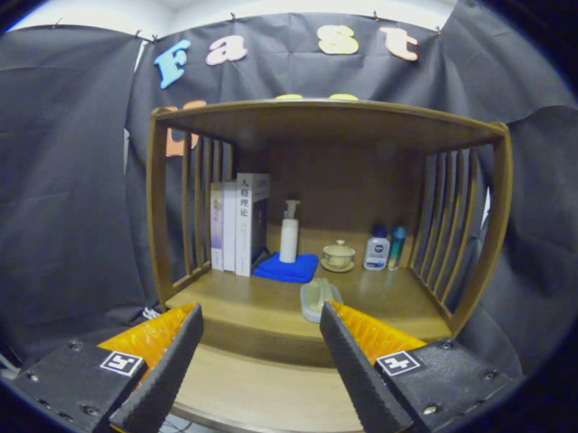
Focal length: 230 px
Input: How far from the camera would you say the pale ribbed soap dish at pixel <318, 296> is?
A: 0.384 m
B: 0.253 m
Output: A
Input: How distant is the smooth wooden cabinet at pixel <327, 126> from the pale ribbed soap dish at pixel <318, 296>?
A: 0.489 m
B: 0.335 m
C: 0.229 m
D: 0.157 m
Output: B
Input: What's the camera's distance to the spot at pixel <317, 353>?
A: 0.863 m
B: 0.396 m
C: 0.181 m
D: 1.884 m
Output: B
